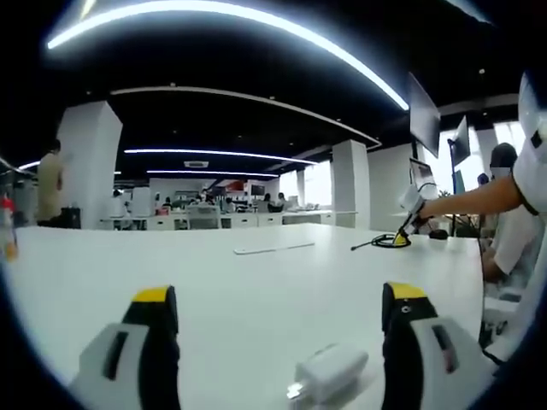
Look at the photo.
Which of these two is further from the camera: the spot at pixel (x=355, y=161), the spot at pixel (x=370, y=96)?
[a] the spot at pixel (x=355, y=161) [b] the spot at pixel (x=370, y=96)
a
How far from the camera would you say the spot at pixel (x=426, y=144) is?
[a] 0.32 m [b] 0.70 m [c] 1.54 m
b
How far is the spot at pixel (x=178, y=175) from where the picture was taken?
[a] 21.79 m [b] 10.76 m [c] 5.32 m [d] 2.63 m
c
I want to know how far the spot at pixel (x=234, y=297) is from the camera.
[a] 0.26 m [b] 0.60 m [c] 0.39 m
a
